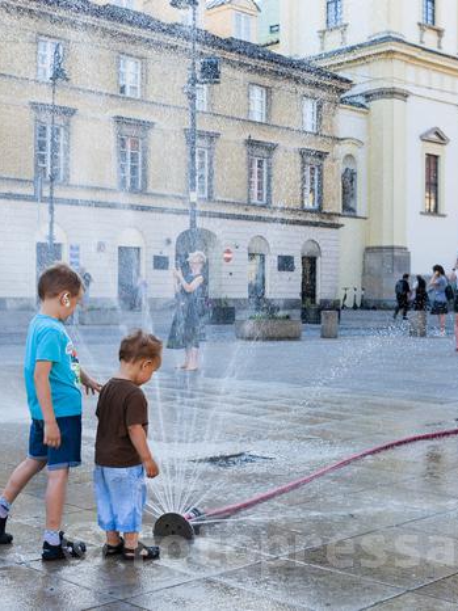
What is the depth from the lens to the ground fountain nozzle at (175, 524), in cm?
480.1
